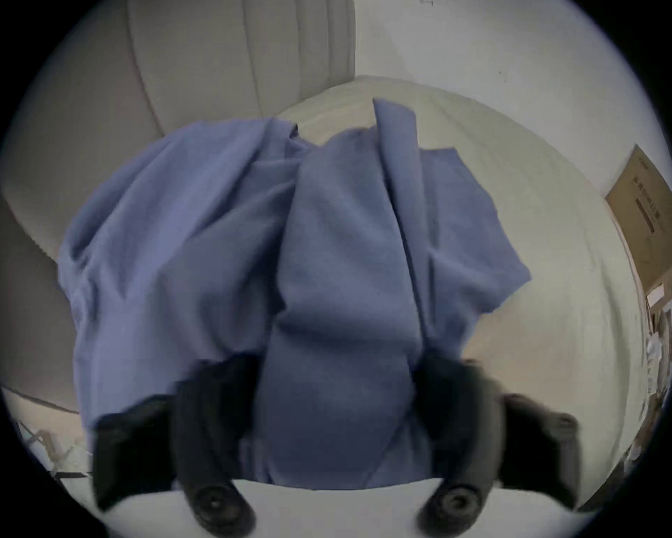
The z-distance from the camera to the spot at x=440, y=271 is 14 centimetres.
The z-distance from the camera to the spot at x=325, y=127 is 22 centimetres.
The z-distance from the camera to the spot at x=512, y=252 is 16 centimetres.
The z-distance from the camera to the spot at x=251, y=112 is 22 centimetres.
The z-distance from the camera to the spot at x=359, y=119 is 23 centimetres.
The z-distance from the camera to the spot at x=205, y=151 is 17 centimetres.
